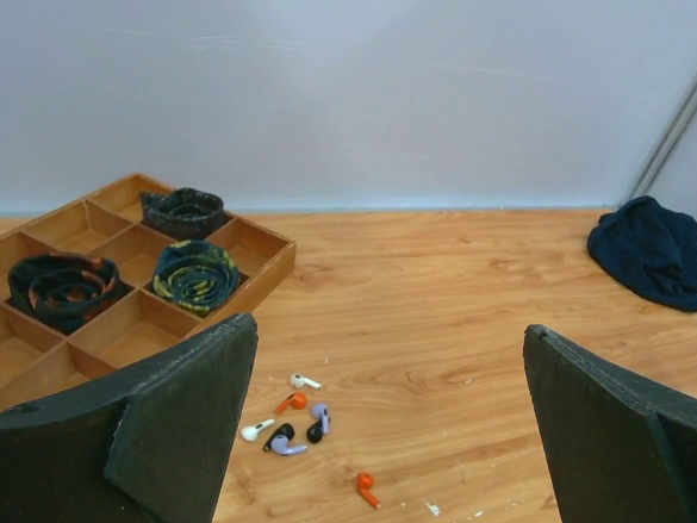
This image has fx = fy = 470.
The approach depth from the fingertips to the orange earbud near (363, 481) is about 1.6 in.
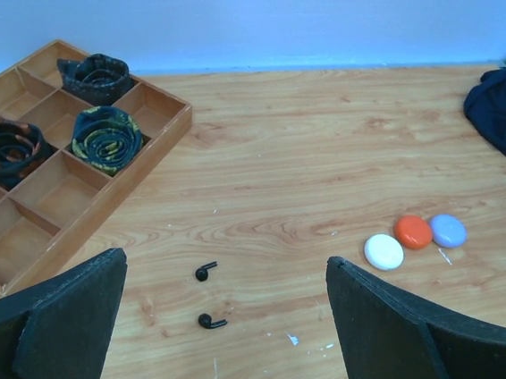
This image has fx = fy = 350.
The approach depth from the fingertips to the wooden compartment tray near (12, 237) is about 6.5 in.
